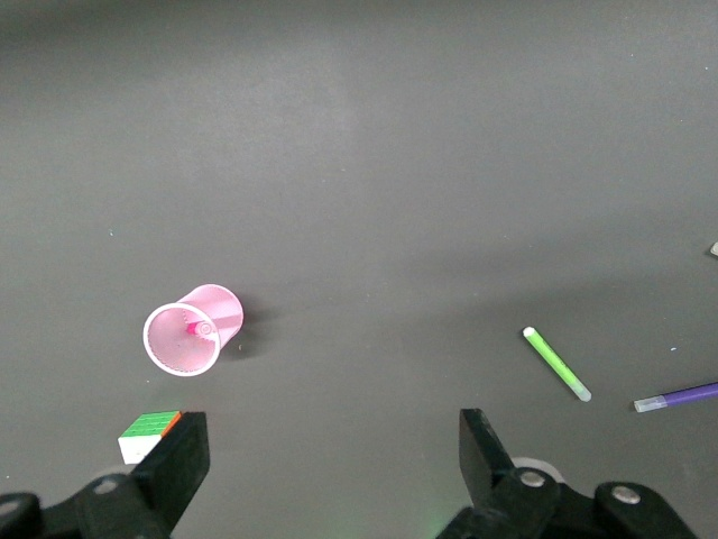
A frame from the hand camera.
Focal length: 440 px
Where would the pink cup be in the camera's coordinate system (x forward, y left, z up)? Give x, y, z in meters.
(0.578, 0.236, -0.080)
